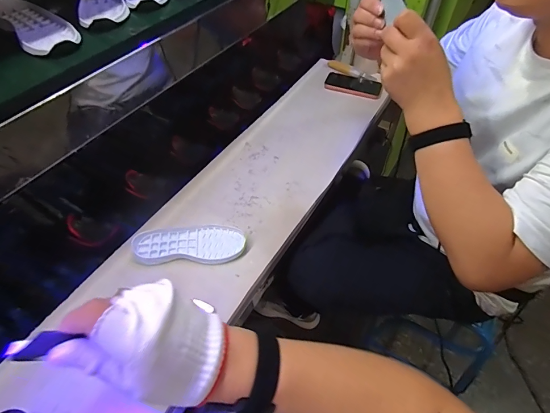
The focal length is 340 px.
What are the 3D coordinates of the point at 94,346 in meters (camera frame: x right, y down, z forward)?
(-0.131, 0.101, 0.256)

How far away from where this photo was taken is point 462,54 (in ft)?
2.082

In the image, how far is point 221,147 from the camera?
2.726ft

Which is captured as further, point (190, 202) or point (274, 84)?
point (274, 84)

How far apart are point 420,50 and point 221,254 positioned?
45.3cm

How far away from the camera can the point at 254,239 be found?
66.7 centimetres

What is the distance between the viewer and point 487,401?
3.753 ft

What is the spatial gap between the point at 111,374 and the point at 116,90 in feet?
3.153

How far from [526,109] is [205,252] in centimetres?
56.7

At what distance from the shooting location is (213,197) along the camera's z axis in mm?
736

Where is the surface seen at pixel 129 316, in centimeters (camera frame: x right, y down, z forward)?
(-10.9, 8.2, 26.1)

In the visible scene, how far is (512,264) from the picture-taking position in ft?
1.339

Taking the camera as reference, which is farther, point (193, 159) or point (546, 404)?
point (546, 404)

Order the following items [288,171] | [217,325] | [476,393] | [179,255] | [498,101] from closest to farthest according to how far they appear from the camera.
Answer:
[217,325], [498,101], [179,255], [288,171], [476,393]

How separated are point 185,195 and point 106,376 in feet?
1.666

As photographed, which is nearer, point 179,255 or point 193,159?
point 179,255

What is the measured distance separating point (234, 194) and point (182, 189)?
0.393 ft

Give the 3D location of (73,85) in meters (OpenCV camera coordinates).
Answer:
(-0.272, -0.164, 0.463)

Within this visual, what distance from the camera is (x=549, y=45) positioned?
0.463m

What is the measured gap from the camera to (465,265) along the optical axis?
0.436 meters

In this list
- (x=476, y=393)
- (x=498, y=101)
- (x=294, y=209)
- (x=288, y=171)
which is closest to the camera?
(x=498, y=101)

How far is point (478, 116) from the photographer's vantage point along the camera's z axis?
0.552 meters

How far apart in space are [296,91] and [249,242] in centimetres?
52.2
